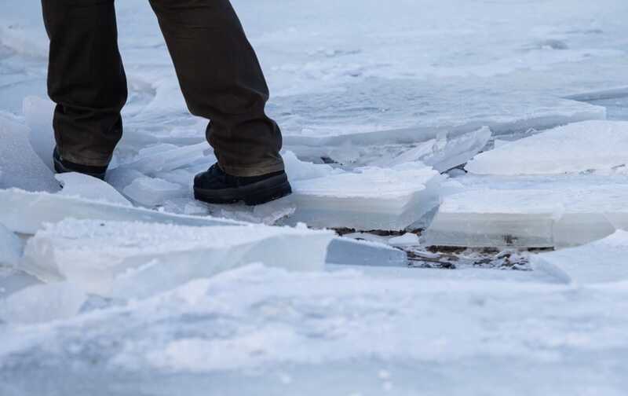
Give an estimate of the distance between the pant cuff near (252,170) and the black boot near (239,187).
Answer: 0.06 meters
What is the longest dimension of the ice chunk near (162,253)?
Answer: 0.66 meters
